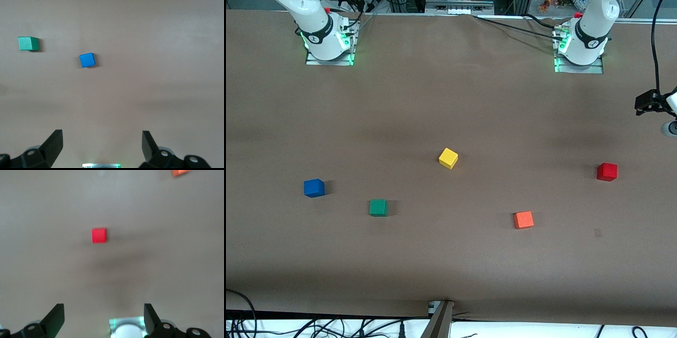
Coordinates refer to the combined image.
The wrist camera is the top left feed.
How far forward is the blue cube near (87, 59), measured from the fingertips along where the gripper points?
37.9 centimetres
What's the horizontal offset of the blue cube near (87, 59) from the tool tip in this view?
8.4 centimetres to the left
